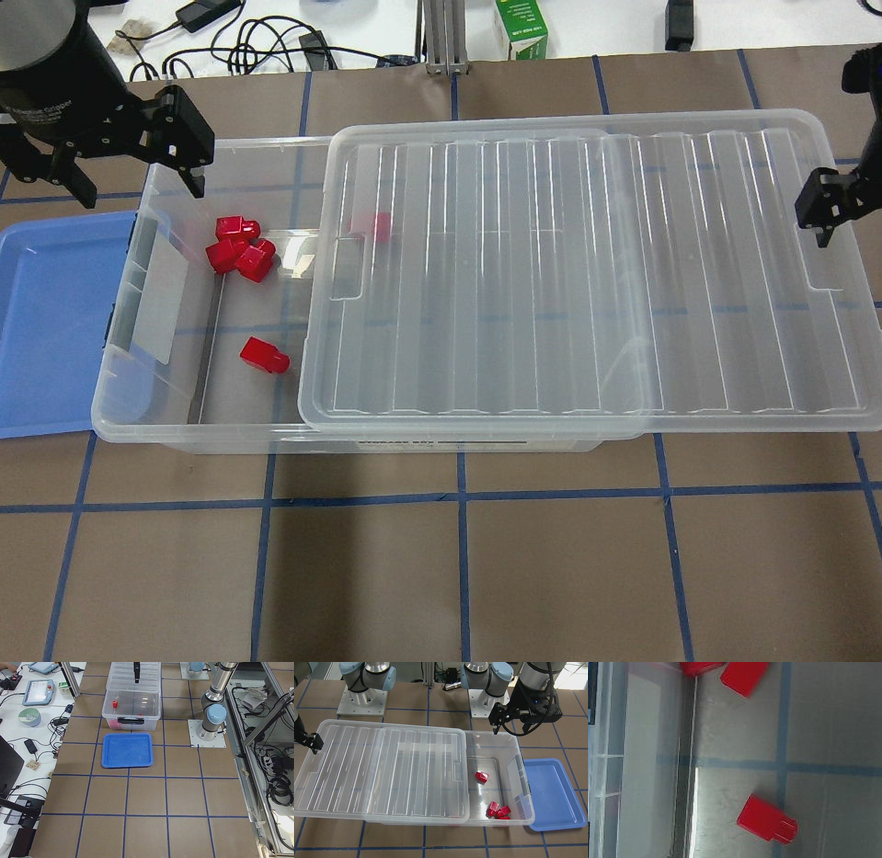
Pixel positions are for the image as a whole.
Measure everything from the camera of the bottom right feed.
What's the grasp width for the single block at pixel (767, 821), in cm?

3.3 centimetres

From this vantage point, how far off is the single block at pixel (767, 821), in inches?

18.0 inches

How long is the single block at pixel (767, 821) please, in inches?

2.3 inches

